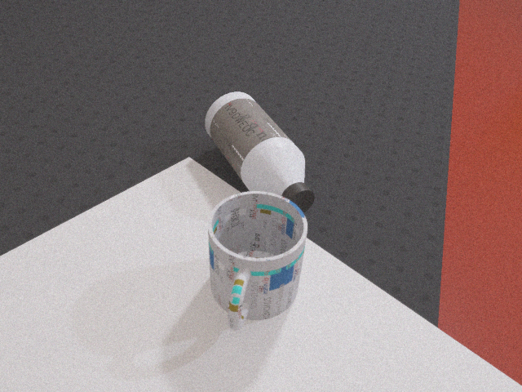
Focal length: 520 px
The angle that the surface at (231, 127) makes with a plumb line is 45 degrees.
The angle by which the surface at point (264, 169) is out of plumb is 35 degrees.
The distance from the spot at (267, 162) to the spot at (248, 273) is 15 cm.
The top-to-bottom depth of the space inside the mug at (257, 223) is 7 cm.
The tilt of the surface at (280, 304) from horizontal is 89 degrees.
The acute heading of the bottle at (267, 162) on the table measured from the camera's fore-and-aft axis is 29 degrees.
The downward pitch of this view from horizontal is 41 degrees.
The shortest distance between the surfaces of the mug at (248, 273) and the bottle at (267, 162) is 3 cm.
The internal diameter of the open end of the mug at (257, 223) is 7 cm.
